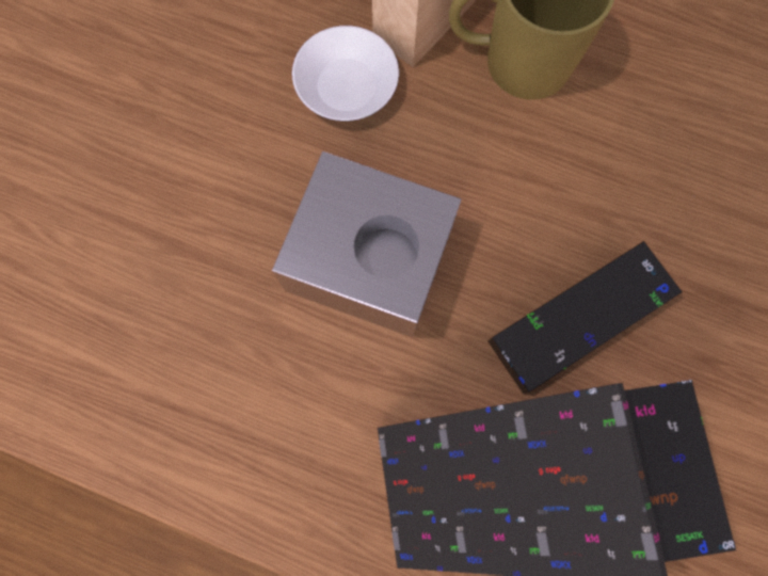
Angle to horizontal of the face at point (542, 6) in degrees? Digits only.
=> 86
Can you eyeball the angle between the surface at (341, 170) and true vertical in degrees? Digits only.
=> 90
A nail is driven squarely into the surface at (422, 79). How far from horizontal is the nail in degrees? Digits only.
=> 90
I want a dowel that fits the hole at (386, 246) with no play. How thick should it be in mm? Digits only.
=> 51
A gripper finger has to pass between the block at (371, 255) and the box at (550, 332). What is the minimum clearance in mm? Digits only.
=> 61
